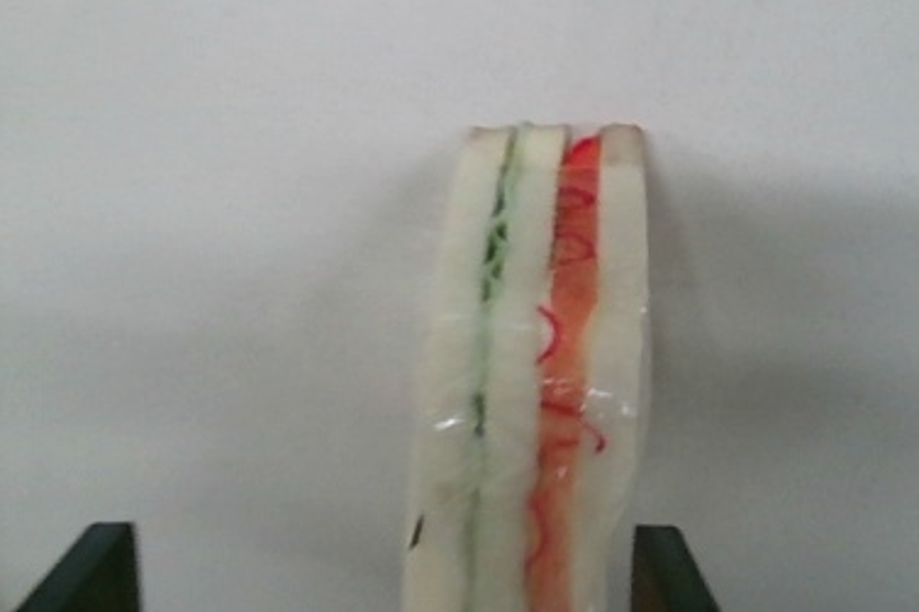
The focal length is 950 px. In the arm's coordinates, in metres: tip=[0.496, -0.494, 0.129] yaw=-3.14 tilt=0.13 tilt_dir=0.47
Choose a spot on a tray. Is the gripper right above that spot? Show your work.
Tray: pixel (162, 132)
Going straight down, the gripper lands at: (428, 441)
Offset right in the picture ≈ -0.087 m
Offset up in the picture ≈ 0.058 m
Picture right, in the arm's axes = (cos(yaw), sin(yaw)) = (cos(-3.14), sin(-3.14)) = (-1.000, -0.002)
Picture up, in the arm's axes = (-sin(yaw), cos(yaw)) = (0.002, -1.000)
Move = offset right × picture right + offset up × picture up = -0.087 × (-1.000, -0.002) + 0.058 × (0.002, -1.000) = (0.087, -0.058) m
Target = tip + move = (0.496, -0.494) + (0.087, -0.058) = (0.583, -0.552) m
Length of the move = √(0.087² + (-0.058)²) = 0.105 m
Lined up (within 0.02 m)? 0.105 ≥ 0.02, so no
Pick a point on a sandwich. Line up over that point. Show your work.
Sandwich: pixel (532, 452)
Going straight down, the gripper lands at: (428, 441)
Offset right in the picture ≈ 0.023 m
Offset up in the picture ≈ 0.000 m
Picture right, in the arm's axes = (cos(yaw), sin(yaw)) = (cos(-3.14), sin(-3.14)) = (-1.000, -0.002)
Picture up, in the arm's axes = (-sin(yaw), cos(yaw)) = (0.002, -1.000)
Move = offset right × picture right + offset up × picture up = 0.023 × (-1.000, -0.002) + 0.000 × (0.002, -1.000) = (-0.023, 0.000) m
Target = tip + move = (0.496, -0.494) + (-0.023, 0.000) = (0.473, -0.494) m
Length of the move = √((-0.023)² + 0.000²) = 0.023 m
Already lined up (within 0.02 m)? 0.023 ≥ 0.02, so no
